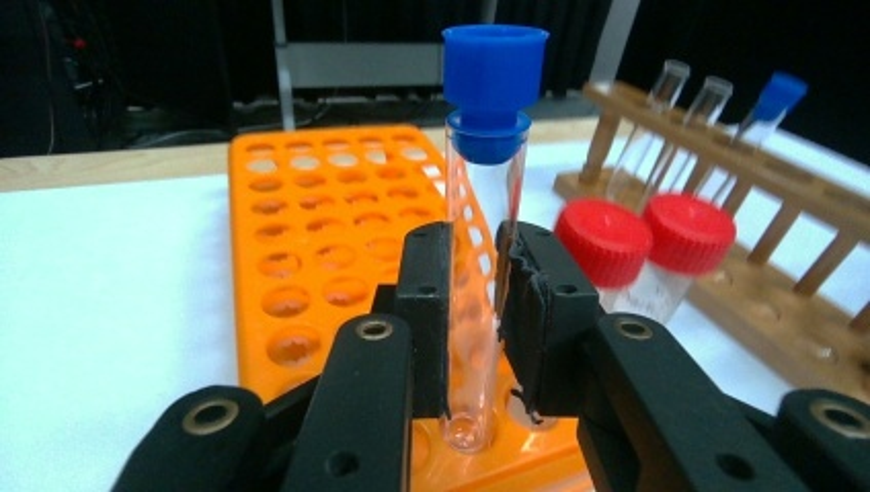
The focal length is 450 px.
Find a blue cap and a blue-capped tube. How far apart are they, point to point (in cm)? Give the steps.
Blue cap: at (784, 91), depth ≈ 21.6 cm
Blue-capped tube: at (493, 54), depth ≈ 5.7 cm
Difference across the image ≈ 17.1 cm
Depth difference = 21.6 - 5.7 = 15.9 cm
Total distance = sqrt(difference across the image^2 + depth difference^2) = sqrt(17.1^2 + 15.9^2) = 23.3 cm
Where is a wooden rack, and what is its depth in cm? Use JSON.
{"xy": [799, 333], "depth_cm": 23.2}
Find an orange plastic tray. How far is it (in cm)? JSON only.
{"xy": [337, 189], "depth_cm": 23.6}
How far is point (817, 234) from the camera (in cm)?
34.6
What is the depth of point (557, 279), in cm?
7.6
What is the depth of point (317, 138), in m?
0.284
